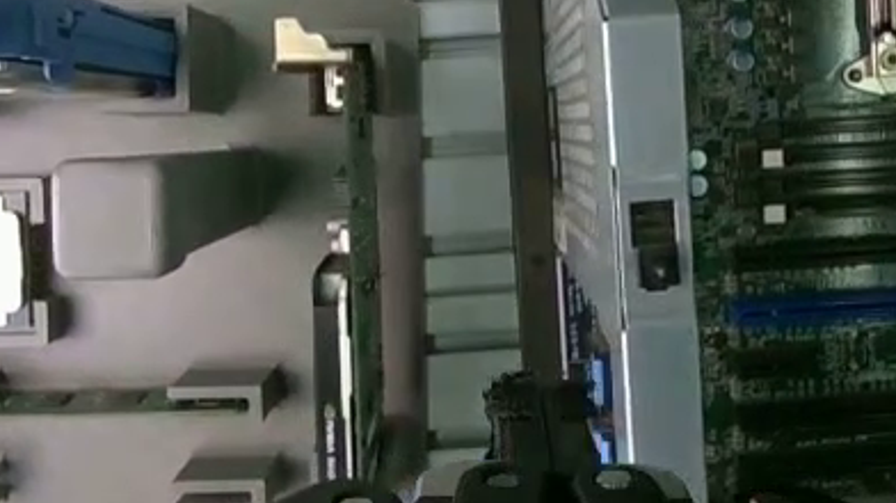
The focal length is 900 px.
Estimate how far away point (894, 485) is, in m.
0.349
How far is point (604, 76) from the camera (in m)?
0.197
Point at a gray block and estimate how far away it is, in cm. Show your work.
Position in the image: (133, 216)
Edge pixels: (154, 157), (162, 275)
Span in the image = sqrt((162 - 154)^2 + (275 - 157)^2) = 118 px
Actual span: about 2.9 cm
Distance from the camera = focal length * actual span / span in the image = 900 * 2.9 / 118 = 22.1 cm
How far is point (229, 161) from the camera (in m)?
0.311
